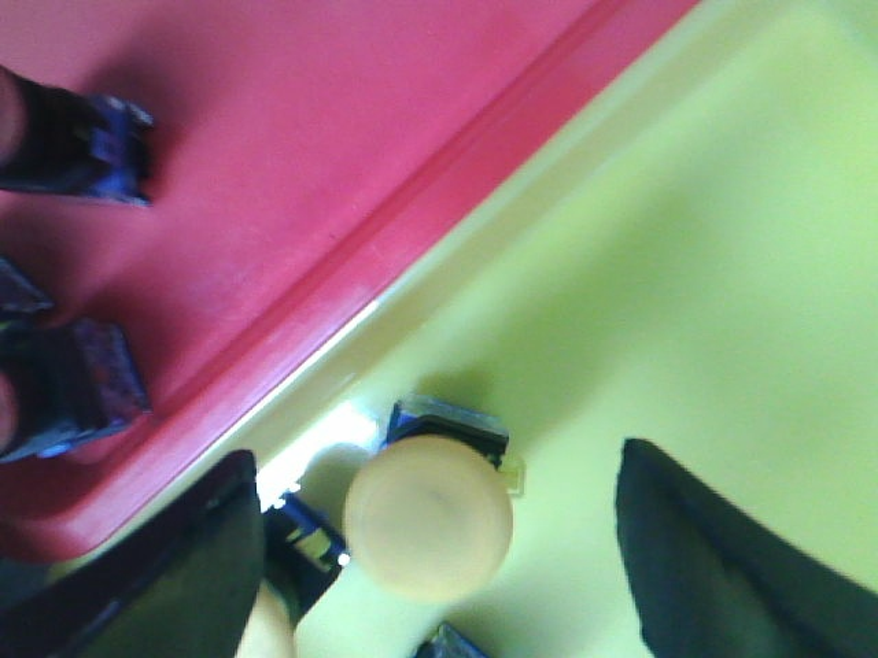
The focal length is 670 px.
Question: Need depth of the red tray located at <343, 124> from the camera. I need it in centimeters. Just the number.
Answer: 22.3

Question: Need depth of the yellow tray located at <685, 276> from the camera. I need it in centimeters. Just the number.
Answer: 21.9

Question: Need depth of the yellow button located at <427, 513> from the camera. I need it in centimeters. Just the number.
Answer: 15.2

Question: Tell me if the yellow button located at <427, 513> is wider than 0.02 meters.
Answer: yes

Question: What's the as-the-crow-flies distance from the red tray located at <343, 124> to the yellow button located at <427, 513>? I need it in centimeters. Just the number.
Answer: 13.1

